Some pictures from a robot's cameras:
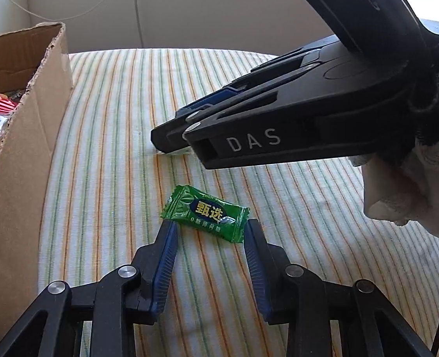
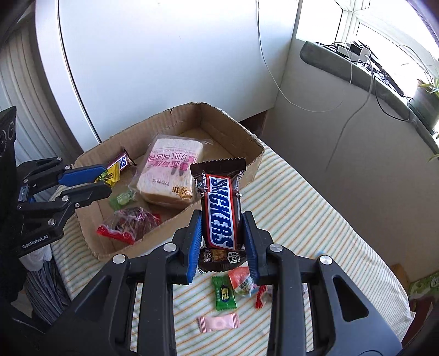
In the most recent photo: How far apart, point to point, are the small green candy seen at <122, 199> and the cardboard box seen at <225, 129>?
approximately 20.2 centimetres
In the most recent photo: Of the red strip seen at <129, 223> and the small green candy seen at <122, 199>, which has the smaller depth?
the red strip
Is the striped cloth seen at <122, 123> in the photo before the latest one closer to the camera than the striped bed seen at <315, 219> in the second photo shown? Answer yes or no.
yes
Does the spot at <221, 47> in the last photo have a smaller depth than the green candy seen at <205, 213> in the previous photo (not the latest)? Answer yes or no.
no
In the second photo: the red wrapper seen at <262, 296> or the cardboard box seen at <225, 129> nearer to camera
the red wrapper
